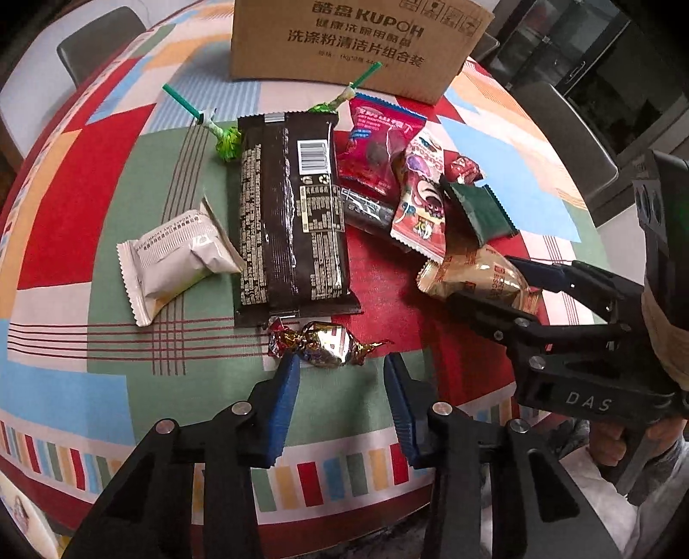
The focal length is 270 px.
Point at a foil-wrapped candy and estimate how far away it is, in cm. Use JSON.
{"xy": [324, 344], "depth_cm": 11.9}
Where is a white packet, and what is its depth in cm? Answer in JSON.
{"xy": [190, 247], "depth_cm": 10.3}
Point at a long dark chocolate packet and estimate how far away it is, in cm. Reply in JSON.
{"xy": [293, 241], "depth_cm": 12.3}
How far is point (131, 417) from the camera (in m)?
0.093
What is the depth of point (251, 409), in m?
0.074
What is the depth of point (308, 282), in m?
0.123
